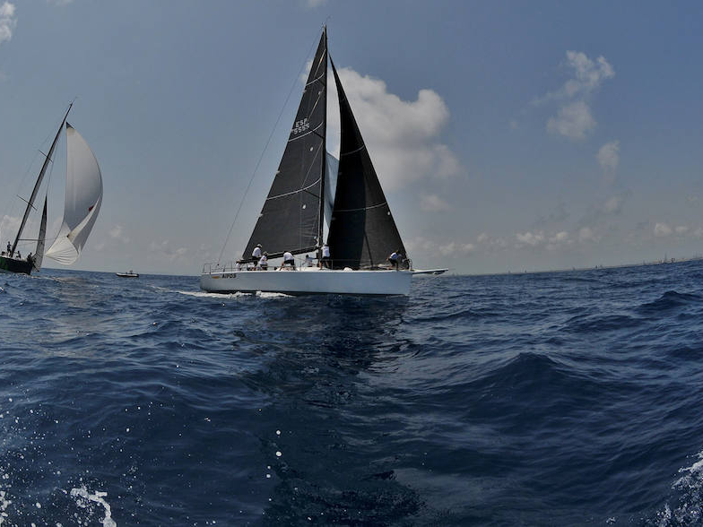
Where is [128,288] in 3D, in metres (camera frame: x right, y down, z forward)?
(-17.28, 1.91, 33.20)

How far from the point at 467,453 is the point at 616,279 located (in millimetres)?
39767

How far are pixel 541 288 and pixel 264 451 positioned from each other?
3186 cm

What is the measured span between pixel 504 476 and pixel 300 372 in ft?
15.0

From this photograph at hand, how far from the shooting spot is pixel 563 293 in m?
25.4

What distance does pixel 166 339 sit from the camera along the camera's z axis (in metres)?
11.1

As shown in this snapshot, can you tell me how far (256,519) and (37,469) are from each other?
2.38 m

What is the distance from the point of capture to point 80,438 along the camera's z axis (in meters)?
4.99

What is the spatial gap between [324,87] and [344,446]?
1039 inches

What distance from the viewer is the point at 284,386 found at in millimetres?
7339

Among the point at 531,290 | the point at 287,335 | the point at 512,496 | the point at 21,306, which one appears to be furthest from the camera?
the point at 531,290

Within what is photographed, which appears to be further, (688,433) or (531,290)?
(531,290)

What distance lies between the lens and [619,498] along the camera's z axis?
3974mm

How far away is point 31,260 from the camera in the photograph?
4130 centimetres

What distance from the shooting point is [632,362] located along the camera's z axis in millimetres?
8447

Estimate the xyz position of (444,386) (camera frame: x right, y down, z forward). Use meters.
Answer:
(1.61, 2.14, 7.46)

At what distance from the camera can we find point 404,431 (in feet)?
18.4

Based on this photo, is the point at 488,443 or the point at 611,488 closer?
the point at 611,488

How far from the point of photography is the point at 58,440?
4.92 meters

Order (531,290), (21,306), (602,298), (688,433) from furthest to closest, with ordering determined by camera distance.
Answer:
(531,290)
(602,298)
(21,306)
(688,433)

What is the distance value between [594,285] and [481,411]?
28.8 metres

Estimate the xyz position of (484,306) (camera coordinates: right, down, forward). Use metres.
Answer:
(5.96, 1.95, 19.26)

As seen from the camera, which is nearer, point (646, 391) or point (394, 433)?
point (394, 433)
